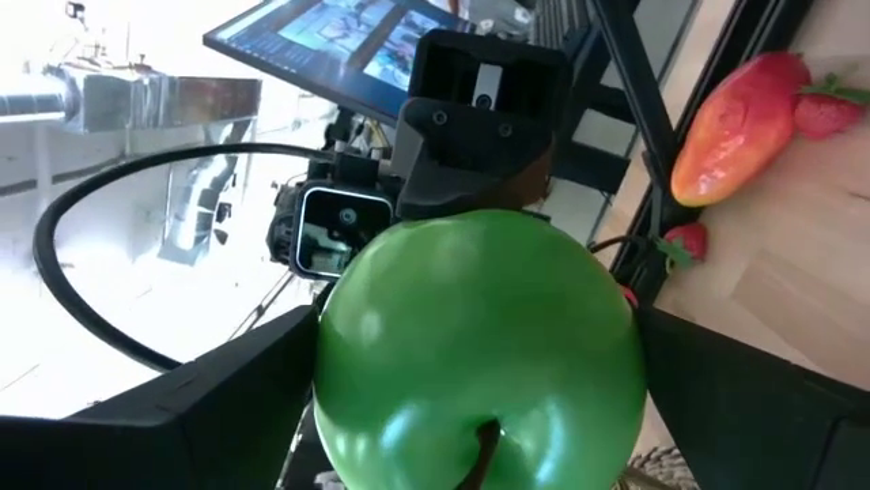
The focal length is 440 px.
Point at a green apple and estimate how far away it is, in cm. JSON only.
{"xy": [479, 332], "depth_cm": 8.6}
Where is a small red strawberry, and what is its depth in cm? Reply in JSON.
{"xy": [832, 104], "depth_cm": 27.3}
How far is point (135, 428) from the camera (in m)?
0.051
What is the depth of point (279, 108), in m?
4.574
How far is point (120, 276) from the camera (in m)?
3.557
